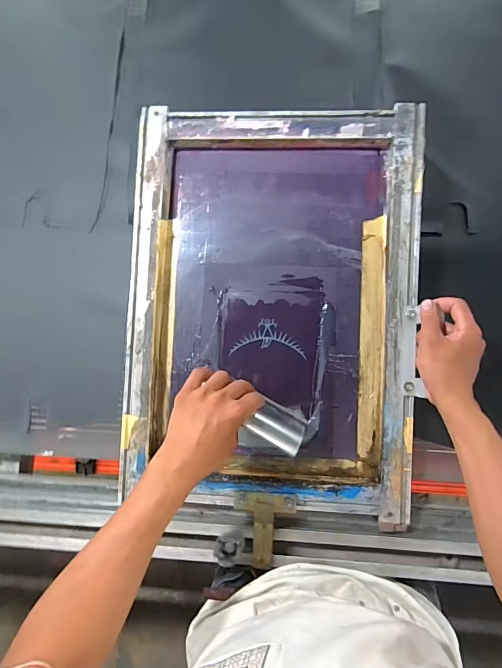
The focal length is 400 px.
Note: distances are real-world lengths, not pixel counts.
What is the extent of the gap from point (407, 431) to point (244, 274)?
0.315m

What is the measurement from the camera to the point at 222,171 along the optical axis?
0.593 metres

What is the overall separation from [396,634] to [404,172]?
537 mm

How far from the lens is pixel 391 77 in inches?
24.48

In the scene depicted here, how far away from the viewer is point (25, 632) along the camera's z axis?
33.2 centimetres

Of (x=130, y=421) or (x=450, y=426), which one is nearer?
(x=450, y=426)

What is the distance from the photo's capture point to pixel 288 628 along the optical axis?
34.5 centimetres

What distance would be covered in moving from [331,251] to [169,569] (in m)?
1.292

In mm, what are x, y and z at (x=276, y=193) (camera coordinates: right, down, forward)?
(38, -204, 581)

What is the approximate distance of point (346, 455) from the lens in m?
0.549

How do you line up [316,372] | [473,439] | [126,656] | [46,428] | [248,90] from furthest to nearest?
[126,656] > [248,90] > [46,428] > [316,372] > [473,439]

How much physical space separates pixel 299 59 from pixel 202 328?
1.601 ft

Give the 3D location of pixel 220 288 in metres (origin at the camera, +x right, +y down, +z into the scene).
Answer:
(-0.043, -0.067, 0.586)

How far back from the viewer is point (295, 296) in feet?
1.872

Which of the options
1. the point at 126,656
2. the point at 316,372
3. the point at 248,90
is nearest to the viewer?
the point at 316,372

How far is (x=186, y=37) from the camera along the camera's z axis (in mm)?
707

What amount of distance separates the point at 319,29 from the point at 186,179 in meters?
0.357

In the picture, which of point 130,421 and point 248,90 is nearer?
point 130,421

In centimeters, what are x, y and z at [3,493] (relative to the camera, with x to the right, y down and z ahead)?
(-37.1, 24.2, 60.6)

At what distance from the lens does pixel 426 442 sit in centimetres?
55.7

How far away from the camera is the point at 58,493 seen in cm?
59.0

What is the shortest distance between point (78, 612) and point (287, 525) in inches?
11.29

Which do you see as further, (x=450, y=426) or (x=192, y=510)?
(x=192, y=510)
